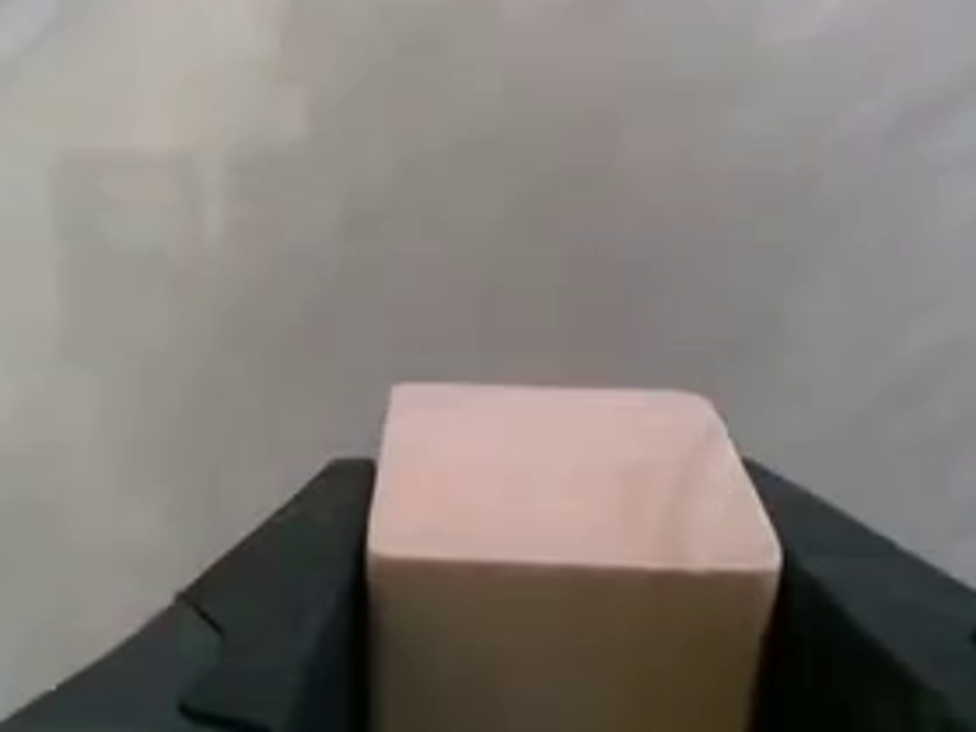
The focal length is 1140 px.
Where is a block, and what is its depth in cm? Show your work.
Position in the image: (575, 551)
Edge pixels: (372, 631), (761, 644)
Span in the image = √((761 - 372)² + (644 - 631)²) = 389 px
Real span ≈ 2.8 cm
Depth = focal length · real span / span in the image = 1140 · 2.8 / 389 = 8.2 cm
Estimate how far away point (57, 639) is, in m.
0.163
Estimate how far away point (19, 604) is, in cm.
16.2
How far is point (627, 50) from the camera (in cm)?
14.6
